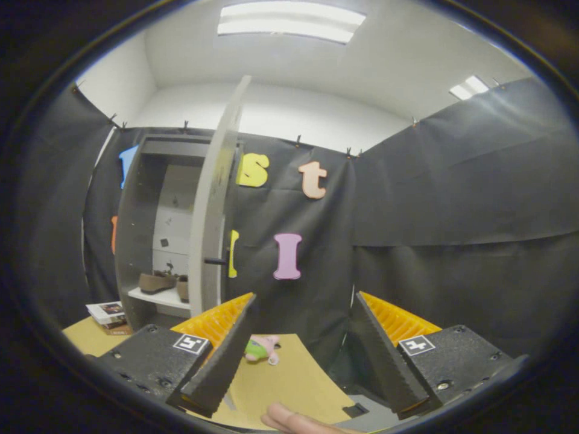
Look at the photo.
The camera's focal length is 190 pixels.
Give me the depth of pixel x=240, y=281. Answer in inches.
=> approx. 41.9 in
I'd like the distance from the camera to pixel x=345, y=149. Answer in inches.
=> approx. 53.9 in
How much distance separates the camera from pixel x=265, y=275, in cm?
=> approx. 110.1 cm
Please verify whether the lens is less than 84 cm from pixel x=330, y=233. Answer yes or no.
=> no
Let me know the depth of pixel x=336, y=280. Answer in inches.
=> approx. 45.7 in
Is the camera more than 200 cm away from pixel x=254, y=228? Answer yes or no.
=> no
